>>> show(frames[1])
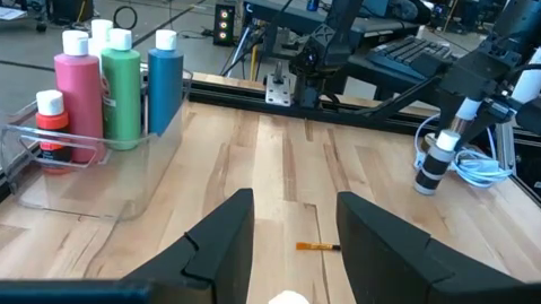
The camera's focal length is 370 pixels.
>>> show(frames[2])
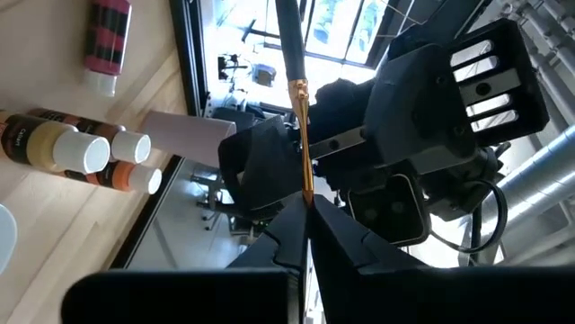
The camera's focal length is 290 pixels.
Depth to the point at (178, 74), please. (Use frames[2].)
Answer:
around 52.4 cm
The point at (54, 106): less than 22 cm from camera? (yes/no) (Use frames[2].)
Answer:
no
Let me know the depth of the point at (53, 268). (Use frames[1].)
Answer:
around 33.5 cm
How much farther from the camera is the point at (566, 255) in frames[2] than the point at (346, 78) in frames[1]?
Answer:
93.4 cm
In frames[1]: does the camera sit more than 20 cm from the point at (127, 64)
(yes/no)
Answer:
yes
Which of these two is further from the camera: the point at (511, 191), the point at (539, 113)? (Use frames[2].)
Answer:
the point at (511, 191)
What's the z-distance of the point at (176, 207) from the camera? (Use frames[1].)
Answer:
around 43.9 cm
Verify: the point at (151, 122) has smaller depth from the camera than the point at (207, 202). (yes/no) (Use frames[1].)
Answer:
no
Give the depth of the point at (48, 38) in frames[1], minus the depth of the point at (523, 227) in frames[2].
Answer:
117.9 cm
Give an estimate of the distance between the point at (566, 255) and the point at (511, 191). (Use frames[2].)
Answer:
around 52.8 cm
